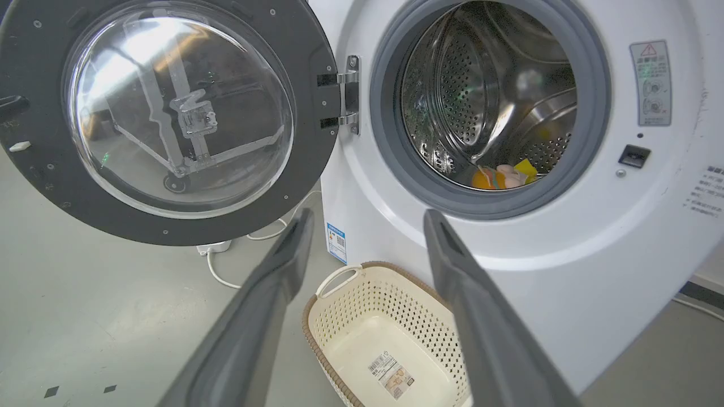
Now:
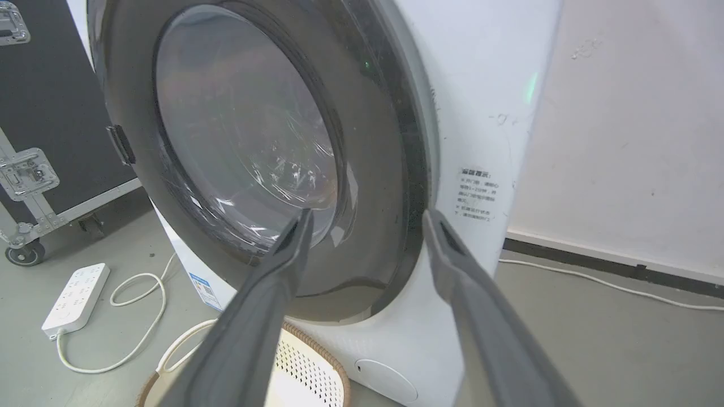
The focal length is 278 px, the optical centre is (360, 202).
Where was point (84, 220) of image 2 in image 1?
[226, 164]
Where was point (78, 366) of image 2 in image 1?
[225, 280]
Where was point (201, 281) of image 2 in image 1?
[336, 231]
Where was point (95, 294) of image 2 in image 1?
hidden
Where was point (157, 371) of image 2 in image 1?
[316, 294]
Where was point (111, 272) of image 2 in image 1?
hidden
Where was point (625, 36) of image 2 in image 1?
out of view
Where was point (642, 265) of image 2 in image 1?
out of view
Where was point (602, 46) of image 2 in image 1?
out of view
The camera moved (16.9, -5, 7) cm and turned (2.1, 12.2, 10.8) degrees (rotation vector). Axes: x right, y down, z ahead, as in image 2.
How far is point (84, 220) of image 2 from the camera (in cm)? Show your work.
Match in image 1: (226, 164)
Lens distortion: too large to triangulate
Estimated depth ~ 94.4 cm
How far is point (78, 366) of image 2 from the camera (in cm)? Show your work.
Match in image 1: (225, 280)
Lens distortion: too large to triangulate
Estimated depth ~ 59.0 cm
